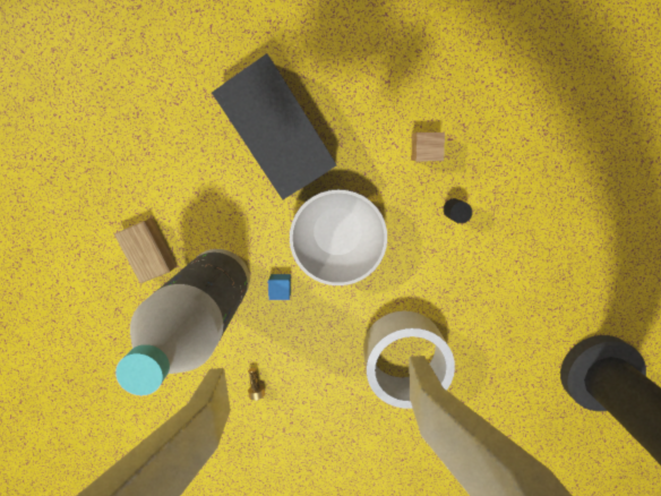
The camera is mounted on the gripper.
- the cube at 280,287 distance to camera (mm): 451
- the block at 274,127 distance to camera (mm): 385
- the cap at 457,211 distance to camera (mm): 425
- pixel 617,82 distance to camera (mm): 425
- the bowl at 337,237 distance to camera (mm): 457
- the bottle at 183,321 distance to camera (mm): 311
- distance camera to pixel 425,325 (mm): 449
